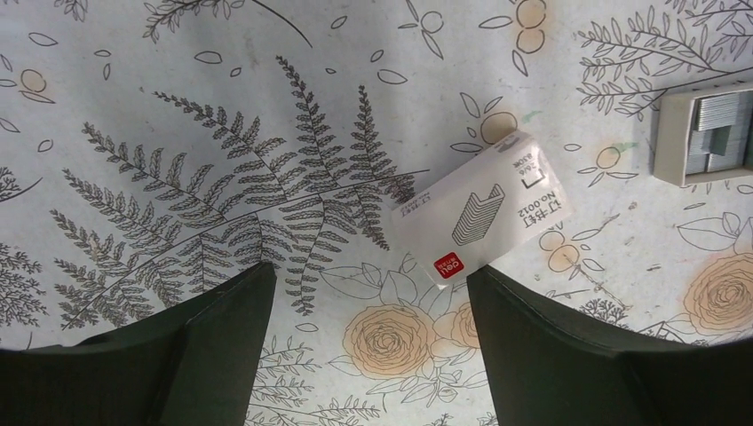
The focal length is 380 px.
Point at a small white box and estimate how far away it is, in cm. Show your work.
Position in the image: (497, 200)
Opposite edges: (411, 251), (551, 168)
Size in the image = √((551 - 411)² + (251 - 168)²) = 163 px
Actual size ≈ 5.3 cm
Distance from the camera = focal length × actual size / size in the image = 380 × 5.3 / 163 = 12.4 cm
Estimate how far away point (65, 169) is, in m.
0.135
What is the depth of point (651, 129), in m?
0.135
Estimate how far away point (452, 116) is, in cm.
13.2
